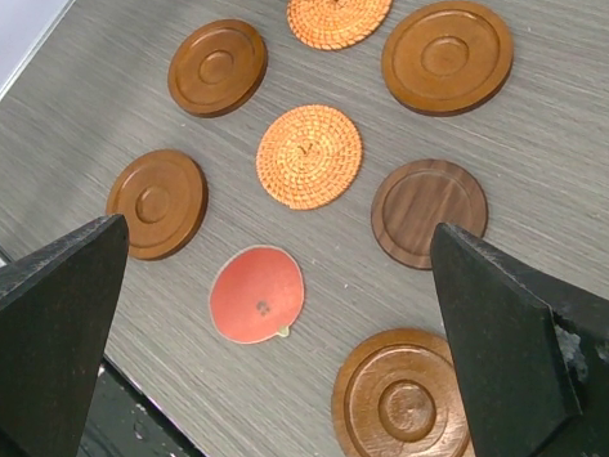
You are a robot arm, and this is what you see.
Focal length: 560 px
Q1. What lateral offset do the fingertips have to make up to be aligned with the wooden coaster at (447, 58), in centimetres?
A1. Right 14.1 cm.

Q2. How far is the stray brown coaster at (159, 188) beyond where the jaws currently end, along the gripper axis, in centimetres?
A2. ~24.7 cm.

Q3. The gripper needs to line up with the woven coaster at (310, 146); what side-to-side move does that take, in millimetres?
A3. Right 25 mm.

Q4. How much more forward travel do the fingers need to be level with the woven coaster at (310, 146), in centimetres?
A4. ~25.1 cm.

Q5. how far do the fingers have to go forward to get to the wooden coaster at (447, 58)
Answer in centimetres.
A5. ~29.6 cm.

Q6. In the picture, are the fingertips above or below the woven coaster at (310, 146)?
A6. Below.

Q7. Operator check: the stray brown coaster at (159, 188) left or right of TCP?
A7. Left.

